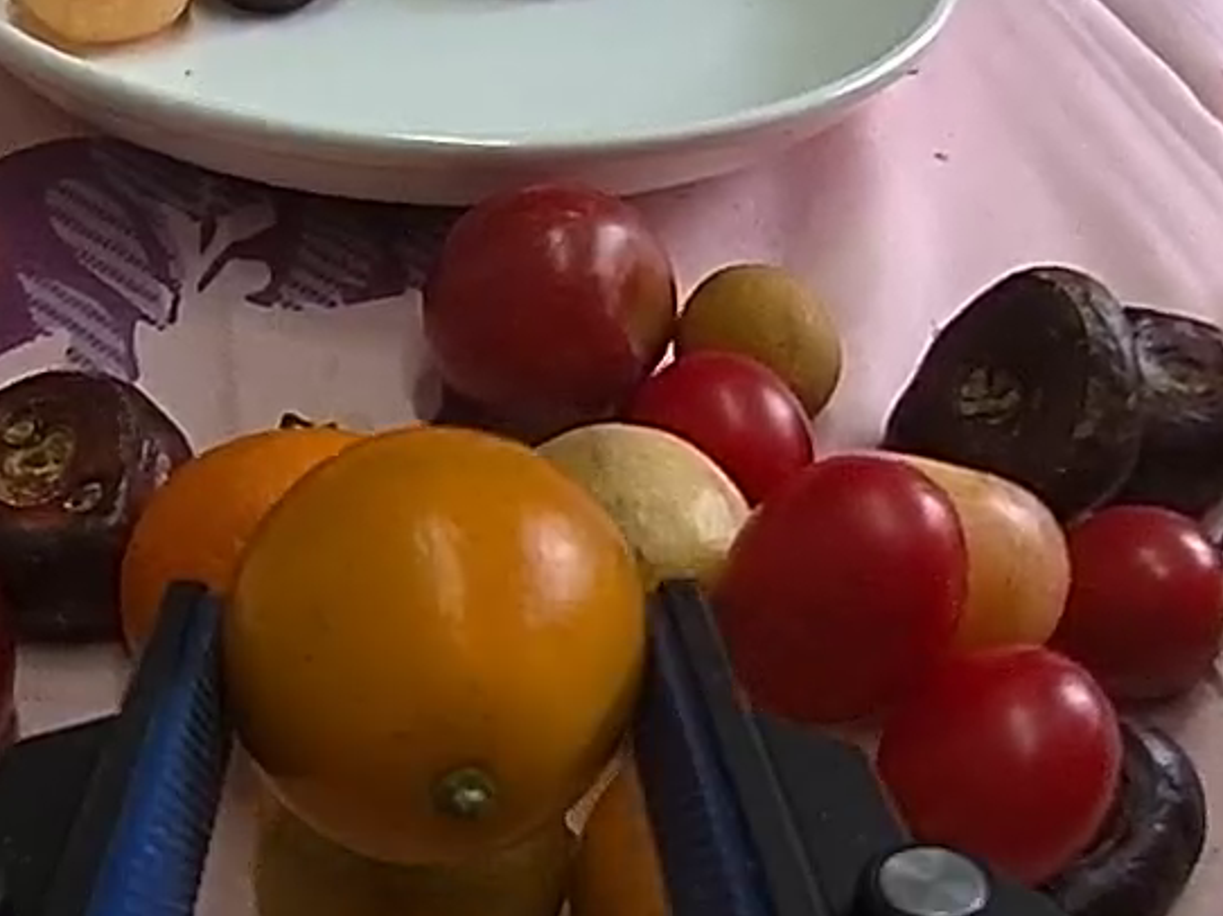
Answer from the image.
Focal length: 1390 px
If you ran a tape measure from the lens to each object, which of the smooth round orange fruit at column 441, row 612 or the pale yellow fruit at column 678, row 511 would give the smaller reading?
the smooth round orange fruit
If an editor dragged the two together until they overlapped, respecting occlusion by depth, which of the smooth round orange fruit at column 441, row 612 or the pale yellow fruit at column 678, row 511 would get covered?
the pale yellow fruit
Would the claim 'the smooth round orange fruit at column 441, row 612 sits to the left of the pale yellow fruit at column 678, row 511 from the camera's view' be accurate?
yes
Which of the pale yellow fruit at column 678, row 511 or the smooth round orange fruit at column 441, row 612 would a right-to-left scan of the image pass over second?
the smooth round orange fruit
